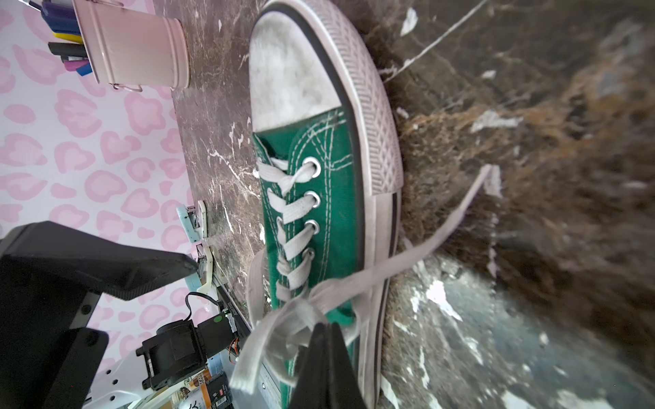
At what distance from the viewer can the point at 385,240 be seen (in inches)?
4.37

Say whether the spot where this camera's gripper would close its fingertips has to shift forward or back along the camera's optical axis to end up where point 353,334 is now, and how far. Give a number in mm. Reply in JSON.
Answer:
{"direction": "forward", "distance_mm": 24}

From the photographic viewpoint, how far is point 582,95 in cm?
6.4

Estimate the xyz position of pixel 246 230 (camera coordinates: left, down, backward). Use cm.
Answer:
(10.9, 3.2, -31.3)

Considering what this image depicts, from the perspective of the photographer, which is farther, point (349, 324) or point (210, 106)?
point (210, 106)

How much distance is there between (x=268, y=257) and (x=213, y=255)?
45.6cm

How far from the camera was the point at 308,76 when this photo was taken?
0.10 metres

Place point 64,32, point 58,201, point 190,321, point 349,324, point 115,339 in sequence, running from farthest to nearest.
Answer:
1. point 115,339
2. point 58,201
3. point 190,321
4. point 64,32
5. point 349,324

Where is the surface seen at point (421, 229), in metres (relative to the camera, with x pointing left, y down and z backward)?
(-0.046, 0.011, -0.111)

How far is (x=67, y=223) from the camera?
1.694ft

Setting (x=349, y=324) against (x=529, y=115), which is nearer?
(x=529, y=115)

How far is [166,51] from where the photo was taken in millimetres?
336

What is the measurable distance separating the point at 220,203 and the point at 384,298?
338 millimetres

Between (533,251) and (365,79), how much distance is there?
8.6 cm

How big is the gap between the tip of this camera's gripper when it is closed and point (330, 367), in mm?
25

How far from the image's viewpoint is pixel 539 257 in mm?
79

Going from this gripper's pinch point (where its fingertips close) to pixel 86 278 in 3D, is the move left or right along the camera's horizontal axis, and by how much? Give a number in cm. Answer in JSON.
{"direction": "left", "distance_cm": 14.0}

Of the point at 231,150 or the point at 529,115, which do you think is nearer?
the point at 529,115

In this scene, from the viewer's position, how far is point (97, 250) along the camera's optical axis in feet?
0.39

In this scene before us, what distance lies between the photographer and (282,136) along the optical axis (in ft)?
0.39

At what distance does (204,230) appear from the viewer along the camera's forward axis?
516 millimetres

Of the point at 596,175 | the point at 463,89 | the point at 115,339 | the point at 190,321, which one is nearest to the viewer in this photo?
the point at 596,175

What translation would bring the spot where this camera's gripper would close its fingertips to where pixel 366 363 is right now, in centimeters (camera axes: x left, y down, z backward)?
(-2.5, 3.7, -4.2)

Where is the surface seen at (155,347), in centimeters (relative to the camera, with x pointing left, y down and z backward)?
(28.0, 21.7, -37.4)

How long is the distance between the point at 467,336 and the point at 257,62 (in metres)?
0.16

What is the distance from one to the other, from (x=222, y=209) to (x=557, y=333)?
0.40 metres

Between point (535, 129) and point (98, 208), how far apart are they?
0.77m
